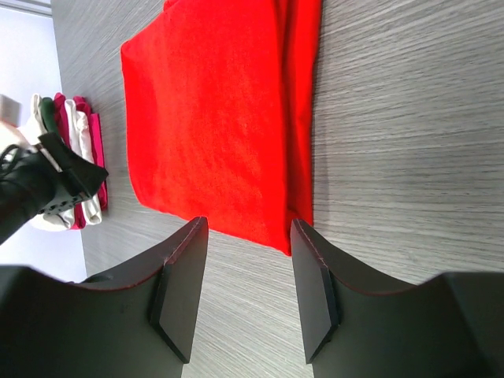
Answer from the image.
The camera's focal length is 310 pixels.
Operator: How much more forward travel do the fingers need to be level with the red cloth near 217,74? [centimetres] Reply in plain English.
Robot: 12.4 centimeters more.
Operator: Horizontal alignment with the red cloth near 217,74 requires moving which way, left or right? Reply in plain English.
Robot: Left for the red cloth near 217,74.
